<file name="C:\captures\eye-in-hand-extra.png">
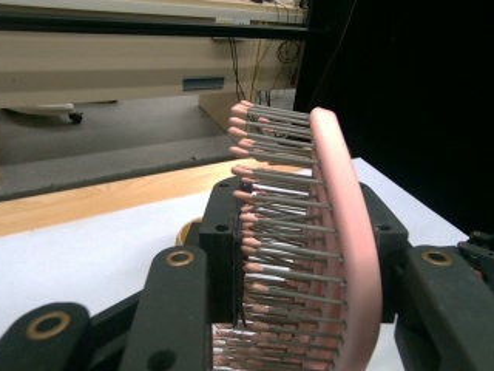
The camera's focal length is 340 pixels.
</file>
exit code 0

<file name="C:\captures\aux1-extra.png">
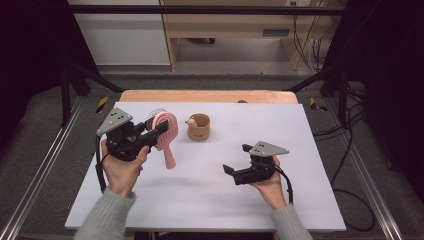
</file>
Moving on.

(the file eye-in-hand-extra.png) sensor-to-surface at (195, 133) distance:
2.00 meters
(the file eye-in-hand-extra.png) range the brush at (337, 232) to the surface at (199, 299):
0.04 meters
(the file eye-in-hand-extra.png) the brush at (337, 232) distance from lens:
0.08 meters
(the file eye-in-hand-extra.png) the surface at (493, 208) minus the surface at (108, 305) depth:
0.80 meters
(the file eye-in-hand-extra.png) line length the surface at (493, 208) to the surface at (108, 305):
1.30 meters
